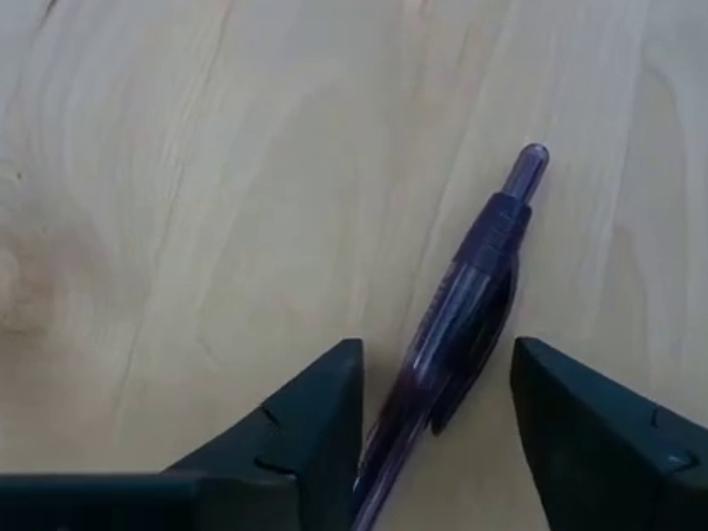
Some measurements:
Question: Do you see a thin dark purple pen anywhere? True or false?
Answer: True

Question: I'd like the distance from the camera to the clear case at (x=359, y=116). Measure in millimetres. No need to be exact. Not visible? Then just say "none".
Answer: none

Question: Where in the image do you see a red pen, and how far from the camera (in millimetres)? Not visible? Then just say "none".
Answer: none

